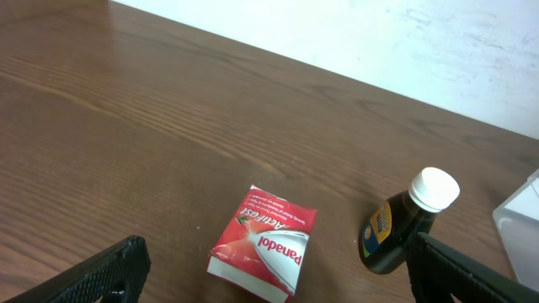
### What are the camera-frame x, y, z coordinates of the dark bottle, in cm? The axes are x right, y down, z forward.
(10.7, 5.5, 22.3)

